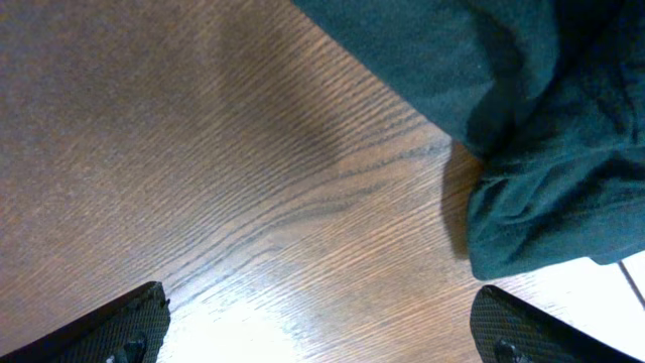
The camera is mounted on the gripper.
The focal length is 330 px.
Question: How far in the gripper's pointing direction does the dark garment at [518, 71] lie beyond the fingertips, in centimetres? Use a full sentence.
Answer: The forward offset of the dark garment at [518, 71] from the gripper's fingertips along the approach axis is 4.9 cm.

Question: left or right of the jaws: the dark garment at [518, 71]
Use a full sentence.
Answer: Relative to the end effector, the dark garment at [518, 71] falls on the right.

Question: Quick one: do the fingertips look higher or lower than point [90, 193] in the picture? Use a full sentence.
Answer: In the picture, the fingertips appear lower than point [90, 193].

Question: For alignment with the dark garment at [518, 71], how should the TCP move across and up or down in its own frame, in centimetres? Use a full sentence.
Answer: Aligning the claw with the dark garment at [518, 71] in the end effector's frame takes 7.0 cm right and 5.9 cm up.

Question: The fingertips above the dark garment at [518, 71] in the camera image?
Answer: No.

